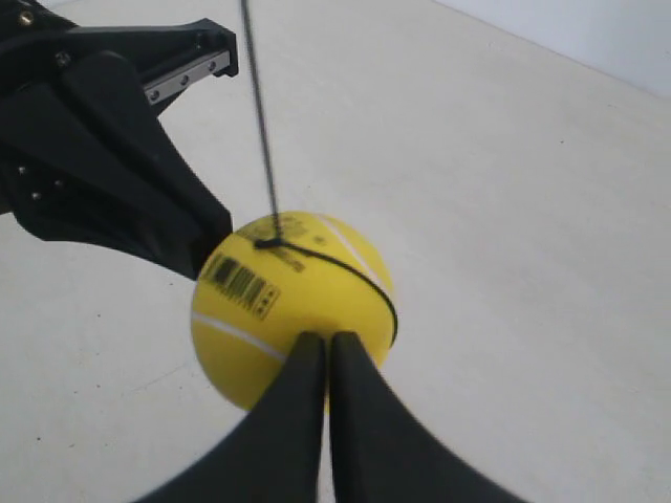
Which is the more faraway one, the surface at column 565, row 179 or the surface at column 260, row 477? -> the surface at column 565, row 179
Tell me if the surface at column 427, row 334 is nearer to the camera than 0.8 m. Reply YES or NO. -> YES
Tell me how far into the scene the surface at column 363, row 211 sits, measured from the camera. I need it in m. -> about 0.456 m
